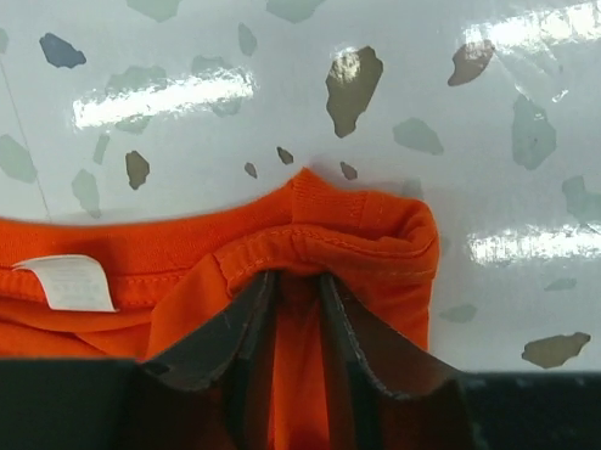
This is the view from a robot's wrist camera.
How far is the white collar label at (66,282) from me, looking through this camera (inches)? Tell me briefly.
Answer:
6.4 in or so.
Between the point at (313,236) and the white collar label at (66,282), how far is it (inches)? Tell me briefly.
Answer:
Approximately 3.5 in.
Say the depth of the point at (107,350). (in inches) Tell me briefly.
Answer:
The depth is 6.8 in.
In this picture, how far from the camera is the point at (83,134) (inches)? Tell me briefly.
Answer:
It's roughly 6.1 in from the lens.
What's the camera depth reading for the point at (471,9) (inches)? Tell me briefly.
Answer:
Maybe 4.8 in.
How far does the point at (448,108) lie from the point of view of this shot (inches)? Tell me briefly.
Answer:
5.1 in, roughly.
